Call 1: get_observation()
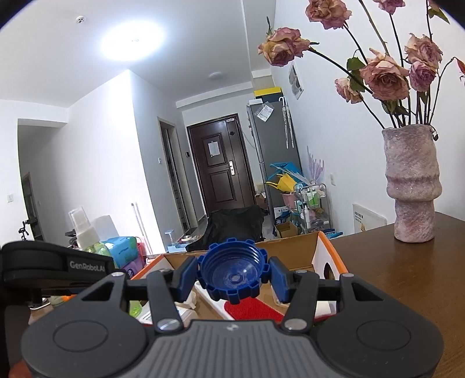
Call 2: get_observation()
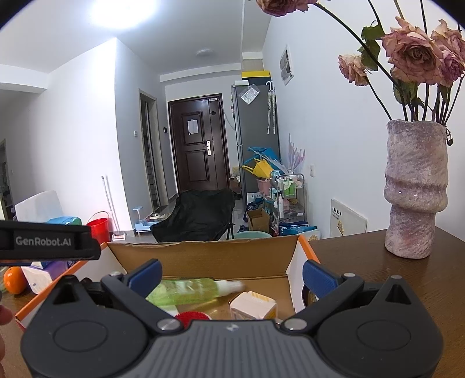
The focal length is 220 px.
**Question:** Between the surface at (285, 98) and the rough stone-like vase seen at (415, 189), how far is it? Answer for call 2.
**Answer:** About 2.17 m, straight-line.

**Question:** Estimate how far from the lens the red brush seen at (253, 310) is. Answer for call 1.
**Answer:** Depth: 0.26 m.

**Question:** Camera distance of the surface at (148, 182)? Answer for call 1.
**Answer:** Close to 2.63 m.

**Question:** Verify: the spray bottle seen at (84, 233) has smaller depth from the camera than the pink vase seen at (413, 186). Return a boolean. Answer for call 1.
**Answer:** true

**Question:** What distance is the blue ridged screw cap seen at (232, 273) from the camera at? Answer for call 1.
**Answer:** About 0.14 m from the camera.

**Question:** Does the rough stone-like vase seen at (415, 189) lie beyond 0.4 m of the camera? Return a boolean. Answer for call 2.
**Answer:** false

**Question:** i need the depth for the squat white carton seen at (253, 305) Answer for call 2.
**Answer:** The squat white carton seen at (253, 305) sits about 0.21 m away.

